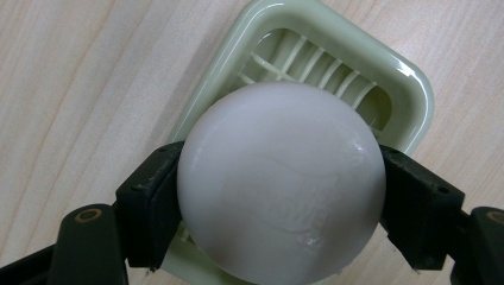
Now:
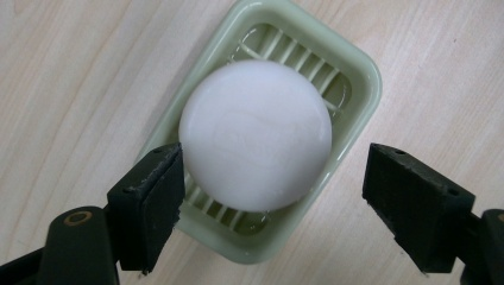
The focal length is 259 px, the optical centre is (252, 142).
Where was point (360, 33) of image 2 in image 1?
[398, 35]
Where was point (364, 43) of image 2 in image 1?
[402, 47]
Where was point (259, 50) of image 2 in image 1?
[274, 59]
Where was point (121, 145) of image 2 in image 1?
[114, 171]
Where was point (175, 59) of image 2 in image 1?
[173, 69]
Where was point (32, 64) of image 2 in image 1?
[1, 77]
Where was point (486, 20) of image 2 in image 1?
out of view
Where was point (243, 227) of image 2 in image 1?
hidden
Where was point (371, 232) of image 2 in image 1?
[401, 264]
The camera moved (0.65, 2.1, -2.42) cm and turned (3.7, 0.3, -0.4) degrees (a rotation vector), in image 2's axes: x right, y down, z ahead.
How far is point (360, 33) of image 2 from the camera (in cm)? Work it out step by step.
Match in image 1: (398, 35)
Lens distortion: small
Corrected for the turn = (398, 35) rotated by (-3.7, -0.3, 0.4) degrees = (393, 55)
Shift in x = 393 − 360 = 33 px
Pixels from centre = 393 − 252 = 141 px
Depth = (focal length × move right − pixels from centre × move ahead) ÷ shift = (259 × 0.65 − 141 × (-2.42)) ÷ 33 = (168.35 − (-341.22)) ÷ 33 = 509.57 ÷ 33 = 15.4 cm
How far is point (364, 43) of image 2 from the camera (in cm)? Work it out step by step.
Match in image 1: (402, 47)
Lens distortion: small
Corrected for the turn = (402, 47) rotated by (-3.7, -0.3, 0.4) degrees = (398, 67)
Shift in x = 398 − 364 = 34 px
Pixels from centre = 398 − 252 = 146 px
Depth = (focal length × move right − pixels from centre × move ahead) ÷ shift = (259 × 0.65 − 146 × (-2.42)) ÷ 34 = (168.35 − (-353.32)) ÷ 34 = 521.67 ÷ 34 = 15.3 cm
